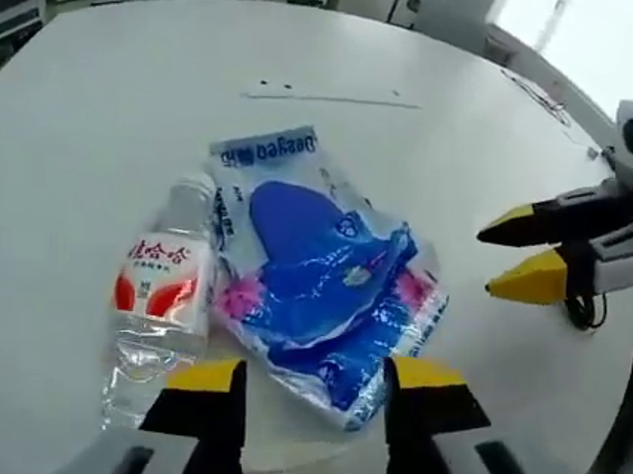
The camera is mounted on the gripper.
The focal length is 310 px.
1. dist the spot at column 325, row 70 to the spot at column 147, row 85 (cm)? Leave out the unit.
28.4
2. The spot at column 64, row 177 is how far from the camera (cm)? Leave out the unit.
21.2
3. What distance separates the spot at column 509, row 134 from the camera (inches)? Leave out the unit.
22.2
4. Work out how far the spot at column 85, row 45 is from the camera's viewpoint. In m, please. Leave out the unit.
0.364
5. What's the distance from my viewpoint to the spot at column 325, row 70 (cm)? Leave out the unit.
46.5
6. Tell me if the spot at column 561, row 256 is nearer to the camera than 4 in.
no
